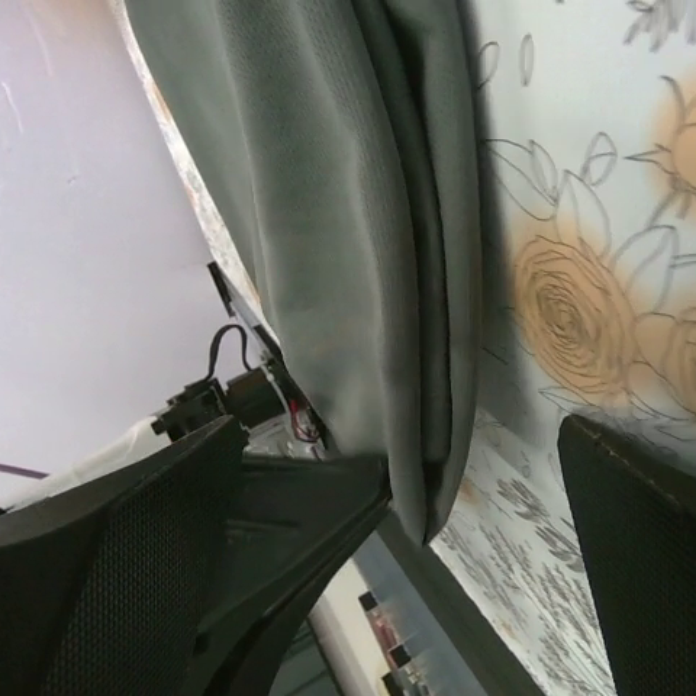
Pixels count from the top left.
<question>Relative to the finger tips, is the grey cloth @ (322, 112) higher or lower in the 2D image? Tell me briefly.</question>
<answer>The grey cloth @ (322, 112) is higher in the 2D image.</answer>
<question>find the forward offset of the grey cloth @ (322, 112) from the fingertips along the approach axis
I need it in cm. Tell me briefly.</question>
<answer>4.4 cm from the fingertips.</answer>
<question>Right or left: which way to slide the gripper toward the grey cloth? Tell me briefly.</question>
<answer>Left, as far as I can tell.</answer>
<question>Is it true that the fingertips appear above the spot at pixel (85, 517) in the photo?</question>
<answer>Yes.</answer>
